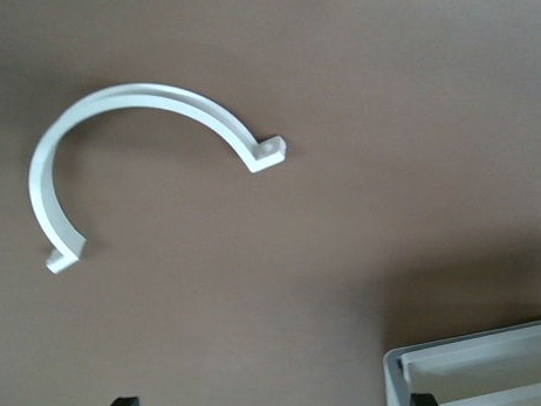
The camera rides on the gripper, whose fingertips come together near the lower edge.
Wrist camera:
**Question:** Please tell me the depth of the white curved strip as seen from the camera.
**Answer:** Roughly 282 mm.

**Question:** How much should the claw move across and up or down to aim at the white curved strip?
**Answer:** Left by 93 mm, up by 137 mm.

